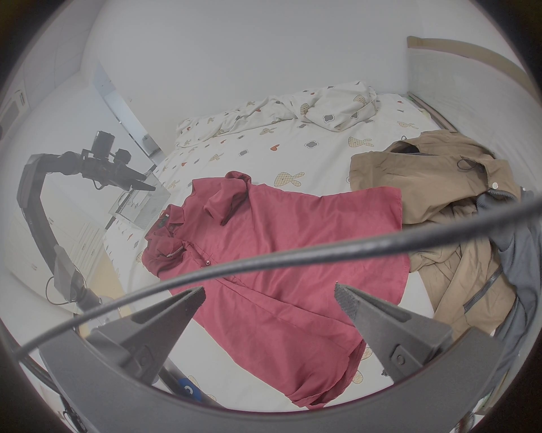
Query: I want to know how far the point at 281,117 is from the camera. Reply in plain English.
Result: About 65.7 cm.
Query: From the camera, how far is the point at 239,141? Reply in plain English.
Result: Maybe 68.4 cm.
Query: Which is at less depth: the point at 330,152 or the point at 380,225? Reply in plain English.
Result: It looks like the point at 380,225 is nearer.
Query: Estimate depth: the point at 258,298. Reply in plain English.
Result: Its depth is about 21.8 cm.
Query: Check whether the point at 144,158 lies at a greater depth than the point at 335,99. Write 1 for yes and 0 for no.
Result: 1
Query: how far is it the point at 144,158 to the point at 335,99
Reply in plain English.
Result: Best guess: 380.9 cm.
